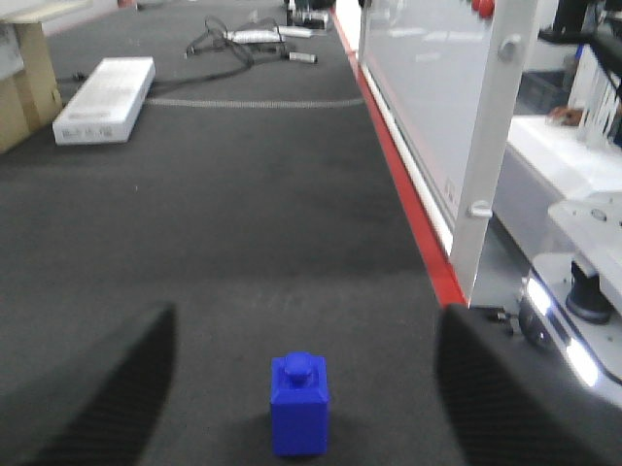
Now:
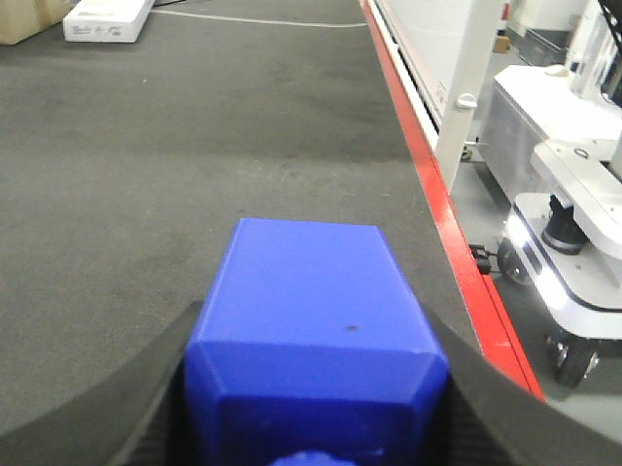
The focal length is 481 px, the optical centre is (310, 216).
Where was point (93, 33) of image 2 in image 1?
[84, 135]
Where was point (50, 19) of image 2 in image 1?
[40, 122]
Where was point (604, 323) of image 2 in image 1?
out of view
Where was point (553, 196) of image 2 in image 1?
[574, 263]
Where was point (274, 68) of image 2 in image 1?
[271, 160]
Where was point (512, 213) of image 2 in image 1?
[531, 276]
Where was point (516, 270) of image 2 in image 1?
[540, 334]
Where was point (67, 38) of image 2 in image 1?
[58, 142]
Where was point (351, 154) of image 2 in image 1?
[358, 267]
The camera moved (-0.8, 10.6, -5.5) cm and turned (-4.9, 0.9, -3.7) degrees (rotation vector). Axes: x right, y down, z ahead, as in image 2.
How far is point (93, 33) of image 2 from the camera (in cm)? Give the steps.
Match in image 1: (84, 135)
Lens distortion: small
Corrected for the turn = (84, 135) rotated by (4.9, -0.9, 3.7) degrees = (77, 76)
Disparity in y = 76 − 33 = 43 px
Pixels from centre = 76 − 216 = -140 px
Depth = (focal length × move down − pixels from centre × move ahead) / disparity = (481 × 10.6 − (-140) × (-5.5)) / 43 = (5098.6 − 770) / 43 = 4328.6 / 43 = 100.7 cm
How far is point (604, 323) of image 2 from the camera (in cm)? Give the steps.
Match in image 1: out of view, so can't triangulate
Estimated depth ≈ 112.4 cm
